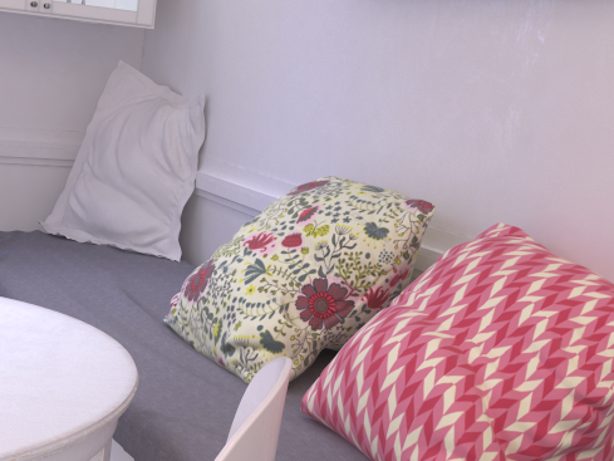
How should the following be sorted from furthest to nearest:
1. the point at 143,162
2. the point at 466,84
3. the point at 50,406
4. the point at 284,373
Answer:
the point at 143,162 → the point at 466,84 → the point at 50,406 → the point at 284,373

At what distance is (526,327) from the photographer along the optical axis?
1.91 meters

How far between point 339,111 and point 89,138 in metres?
1.34

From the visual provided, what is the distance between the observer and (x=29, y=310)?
2.24m

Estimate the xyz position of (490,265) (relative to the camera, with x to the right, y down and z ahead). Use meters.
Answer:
(0.34, 0.06, 2.06)

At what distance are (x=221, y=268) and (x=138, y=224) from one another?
4.10ft

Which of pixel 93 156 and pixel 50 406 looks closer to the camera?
pixel 50 406

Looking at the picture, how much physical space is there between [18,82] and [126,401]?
252 cm

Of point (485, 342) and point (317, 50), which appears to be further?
point (317, 50)

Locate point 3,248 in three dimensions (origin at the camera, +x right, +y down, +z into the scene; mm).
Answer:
(-979, 55, 3598)

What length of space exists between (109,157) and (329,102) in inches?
43.9

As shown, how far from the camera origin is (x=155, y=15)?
384 cm

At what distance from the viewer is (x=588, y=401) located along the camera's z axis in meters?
1.82

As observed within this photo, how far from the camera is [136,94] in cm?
401

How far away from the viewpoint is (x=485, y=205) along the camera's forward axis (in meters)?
2.48

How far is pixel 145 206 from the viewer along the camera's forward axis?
379 centimetres

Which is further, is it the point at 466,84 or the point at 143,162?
the point at 143,162

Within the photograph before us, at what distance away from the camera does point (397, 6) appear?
279 cm

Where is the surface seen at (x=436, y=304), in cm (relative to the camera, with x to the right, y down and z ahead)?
(24, 13, 205)

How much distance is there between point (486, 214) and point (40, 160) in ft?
7.07

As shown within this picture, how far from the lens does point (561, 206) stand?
2271 mm

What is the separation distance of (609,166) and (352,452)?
74 centimetres

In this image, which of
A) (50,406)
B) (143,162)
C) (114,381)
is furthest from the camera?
(143,162)
